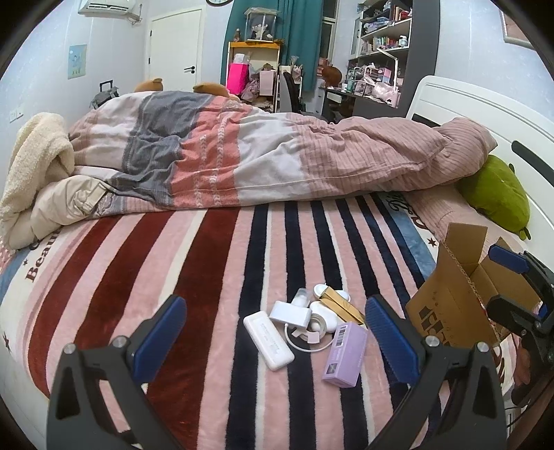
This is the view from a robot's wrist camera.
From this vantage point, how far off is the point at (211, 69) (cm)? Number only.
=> 211.1
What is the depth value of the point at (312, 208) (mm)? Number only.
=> 516
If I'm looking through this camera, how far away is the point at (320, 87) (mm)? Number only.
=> 2171
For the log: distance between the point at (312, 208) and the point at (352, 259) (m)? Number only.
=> 0.177
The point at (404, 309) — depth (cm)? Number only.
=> 30.8
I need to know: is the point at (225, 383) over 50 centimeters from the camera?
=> no
